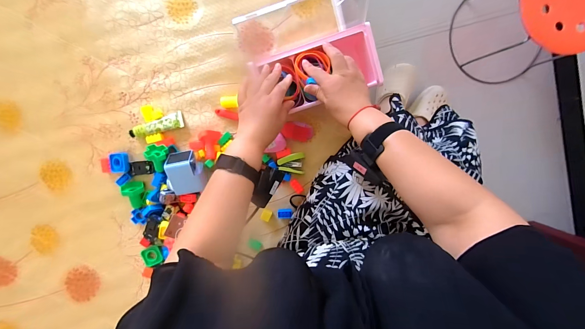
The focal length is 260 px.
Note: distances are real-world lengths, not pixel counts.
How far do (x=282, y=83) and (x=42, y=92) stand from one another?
1.702 ft

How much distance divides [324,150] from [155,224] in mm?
403

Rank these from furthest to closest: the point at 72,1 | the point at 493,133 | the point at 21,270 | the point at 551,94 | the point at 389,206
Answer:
the point at 493,133 > the point at 551,94 > the point at 21,270 > the point at 72,1 > the point at 389,206

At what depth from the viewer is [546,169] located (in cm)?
100.3

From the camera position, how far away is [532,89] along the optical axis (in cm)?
95.9

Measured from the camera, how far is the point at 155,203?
55.7 cm

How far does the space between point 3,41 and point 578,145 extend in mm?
1633

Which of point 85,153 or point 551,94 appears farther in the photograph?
point 551,94

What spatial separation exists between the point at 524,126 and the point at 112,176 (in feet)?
4.694

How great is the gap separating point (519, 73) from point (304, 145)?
0.968m

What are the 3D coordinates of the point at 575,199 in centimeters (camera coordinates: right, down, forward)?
(102.6, 12.7, 92.9)

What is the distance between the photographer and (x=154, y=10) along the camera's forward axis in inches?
20.80

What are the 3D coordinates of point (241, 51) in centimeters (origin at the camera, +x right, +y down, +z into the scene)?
(-10.9, -24.0, 54.5)

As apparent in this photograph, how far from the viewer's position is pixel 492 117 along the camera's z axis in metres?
1.131

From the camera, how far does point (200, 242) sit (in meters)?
0.327

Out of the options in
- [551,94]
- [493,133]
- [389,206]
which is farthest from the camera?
[493,133]

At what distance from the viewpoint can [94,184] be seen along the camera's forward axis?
58.2 centimetres

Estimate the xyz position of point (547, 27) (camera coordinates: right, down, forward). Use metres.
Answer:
(0.680, -0.365, 0.684)

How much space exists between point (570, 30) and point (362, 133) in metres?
0.729

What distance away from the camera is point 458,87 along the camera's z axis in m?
1.203

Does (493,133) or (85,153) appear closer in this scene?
(85,153)

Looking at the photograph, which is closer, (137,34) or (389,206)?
(389,206)

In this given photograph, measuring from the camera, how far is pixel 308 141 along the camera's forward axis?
572 mm
